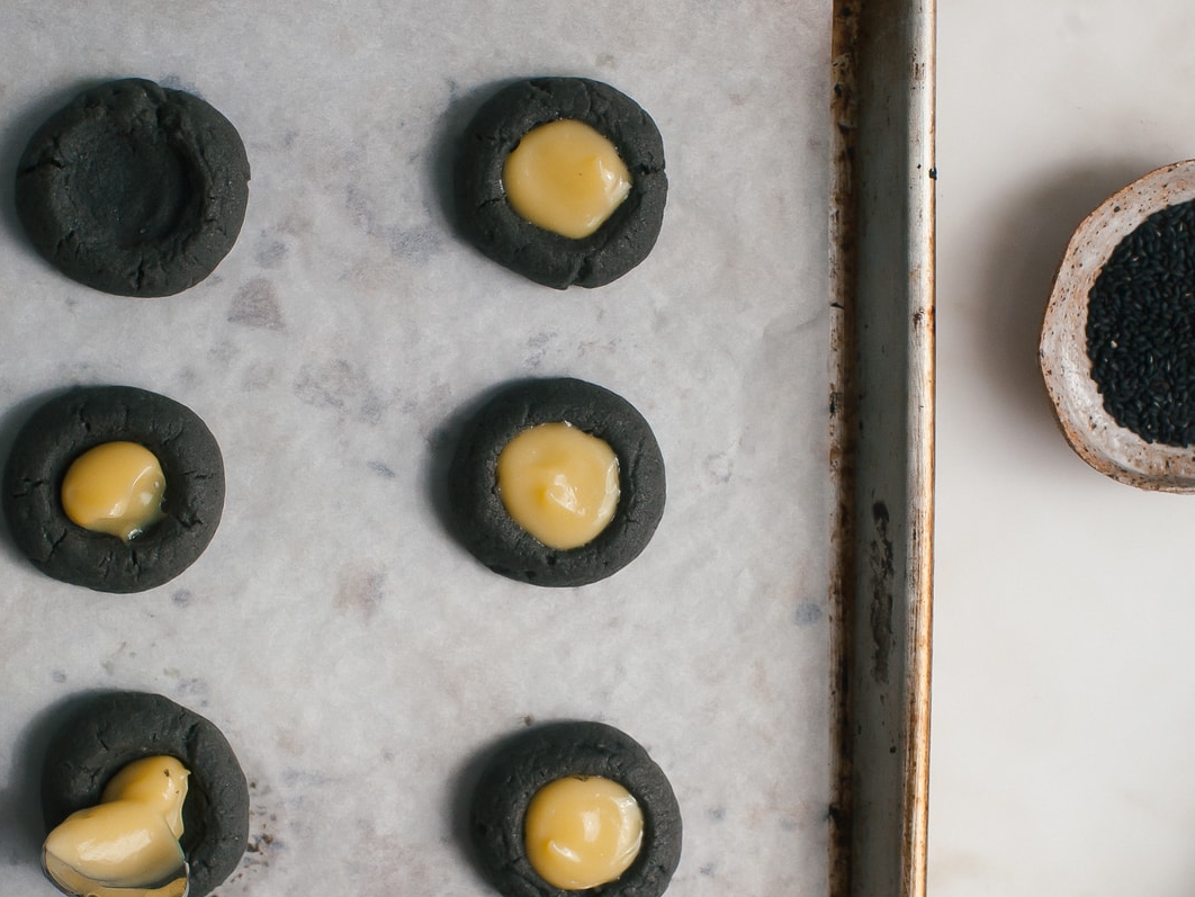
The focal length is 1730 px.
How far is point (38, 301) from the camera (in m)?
0.452
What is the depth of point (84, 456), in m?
0.444
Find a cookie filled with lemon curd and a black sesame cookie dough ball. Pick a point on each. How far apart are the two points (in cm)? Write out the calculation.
Cookie filled with lemon curd: pixel (114, 489), depth ≈ 44.0 cm
Black sesame cookie dough ball: pixel (134, 189), depth ≈ 44.9 cm
Offset in the image plane ≈ 7.8 cm
Depth offset = 44.9 - 44.0 = 0.9 cm
Distance = √(offset in the image plane² + depth offset²) = √(7.8² + 0.9²) = 7.9 cm
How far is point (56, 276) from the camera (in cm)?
45.2
